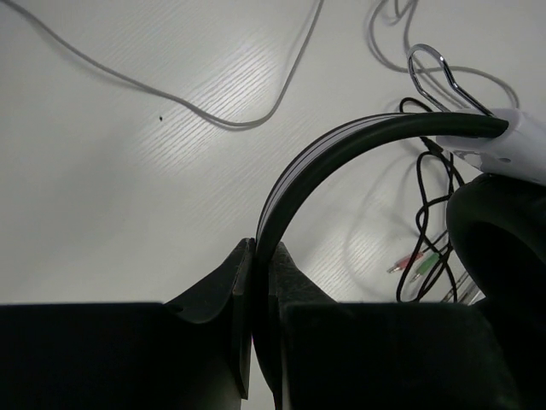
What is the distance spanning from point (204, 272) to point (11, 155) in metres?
0.215

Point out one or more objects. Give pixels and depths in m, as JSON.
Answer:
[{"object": "white earcup yoke", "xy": [520, 141], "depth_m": 0.111}, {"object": "black headband", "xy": [341, 145], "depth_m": 0.111}]

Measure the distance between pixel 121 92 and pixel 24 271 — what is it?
19.7 centimetres

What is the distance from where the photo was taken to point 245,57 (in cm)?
37.2

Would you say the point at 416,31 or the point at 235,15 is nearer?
the point at 235,15

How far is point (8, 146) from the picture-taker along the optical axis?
0.315 meters

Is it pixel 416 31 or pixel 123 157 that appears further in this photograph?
pixel 416 31

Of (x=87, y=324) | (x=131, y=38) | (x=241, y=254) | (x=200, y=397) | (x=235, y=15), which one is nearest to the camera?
(x=87, y=324)

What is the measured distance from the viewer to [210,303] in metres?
0.078

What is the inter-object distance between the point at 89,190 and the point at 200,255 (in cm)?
12.8

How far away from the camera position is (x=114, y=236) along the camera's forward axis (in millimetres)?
333

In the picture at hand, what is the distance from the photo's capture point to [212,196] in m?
0.357

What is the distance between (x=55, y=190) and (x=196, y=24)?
22.7cm

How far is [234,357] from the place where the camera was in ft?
0.238

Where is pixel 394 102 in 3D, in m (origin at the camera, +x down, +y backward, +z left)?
(-0.133, -0.412, -0.148)

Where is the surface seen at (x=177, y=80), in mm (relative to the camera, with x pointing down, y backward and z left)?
(-137, -354, 105)

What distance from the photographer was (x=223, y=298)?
8.2 centimetres

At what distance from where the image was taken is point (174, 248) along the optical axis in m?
0.346
